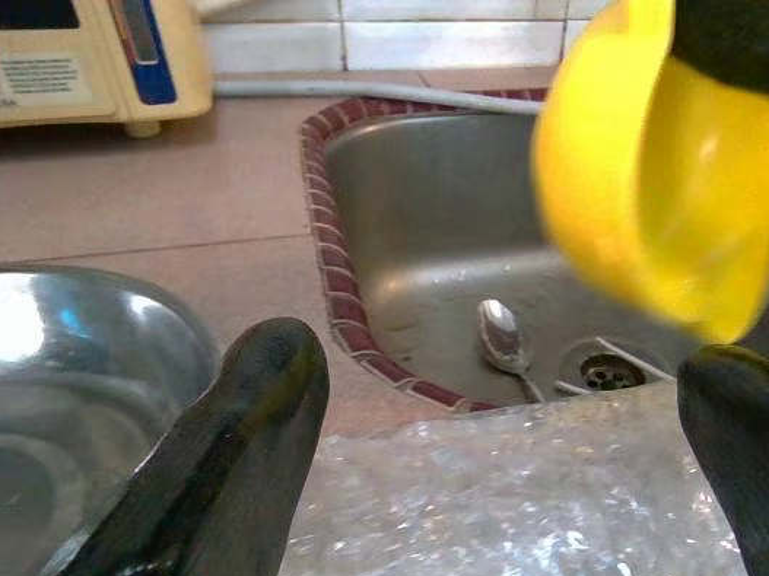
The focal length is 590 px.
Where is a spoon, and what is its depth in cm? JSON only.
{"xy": [499, 334], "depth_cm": 43.3}
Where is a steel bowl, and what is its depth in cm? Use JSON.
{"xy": [104, 356], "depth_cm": 18.6}
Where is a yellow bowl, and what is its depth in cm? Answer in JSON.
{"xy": [667, 168], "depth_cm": 20.5}
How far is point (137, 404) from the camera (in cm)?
18.0
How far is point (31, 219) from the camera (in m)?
0.271
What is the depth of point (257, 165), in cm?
32.9
